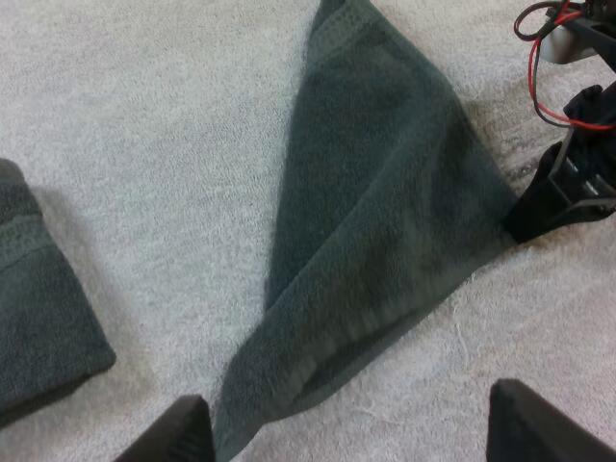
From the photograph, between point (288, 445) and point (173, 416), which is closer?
point (173, 416)

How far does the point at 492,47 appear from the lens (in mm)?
433

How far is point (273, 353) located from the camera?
12.52 inches

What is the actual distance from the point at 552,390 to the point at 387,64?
0.236m

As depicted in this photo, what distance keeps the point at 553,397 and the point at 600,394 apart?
2.8cm

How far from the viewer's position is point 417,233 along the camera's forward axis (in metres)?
0.361

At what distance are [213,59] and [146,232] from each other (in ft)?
0.445

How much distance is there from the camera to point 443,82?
404 mm

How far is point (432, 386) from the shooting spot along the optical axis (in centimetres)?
33.0

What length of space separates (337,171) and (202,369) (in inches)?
5.86

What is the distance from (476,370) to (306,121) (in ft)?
0.626

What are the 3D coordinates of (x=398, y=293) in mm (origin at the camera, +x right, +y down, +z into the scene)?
(46, 31, 346)

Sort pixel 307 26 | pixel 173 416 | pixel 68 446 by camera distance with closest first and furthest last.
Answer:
1. pixel 173 416
2. pixel 68 446
3. pixel 307 26

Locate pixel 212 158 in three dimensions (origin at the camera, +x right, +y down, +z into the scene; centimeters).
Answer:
(-6.9, -5.3, 37.6)

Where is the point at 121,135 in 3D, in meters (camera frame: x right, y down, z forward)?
(-0.125, -0.067, 0.372)

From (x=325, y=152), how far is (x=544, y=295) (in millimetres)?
163

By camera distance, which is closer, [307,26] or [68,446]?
[68,446]

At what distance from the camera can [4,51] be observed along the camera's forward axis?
37.8cm

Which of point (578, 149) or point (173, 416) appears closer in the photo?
point (173, 416)

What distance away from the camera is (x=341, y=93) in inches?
15.68

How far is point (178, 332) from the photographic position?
32.7 cm

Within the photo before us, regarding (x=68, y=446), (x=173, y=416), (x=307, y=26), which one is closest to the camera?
(x=173, y=416)

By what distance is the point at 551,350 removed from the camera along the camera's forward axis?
346 mm
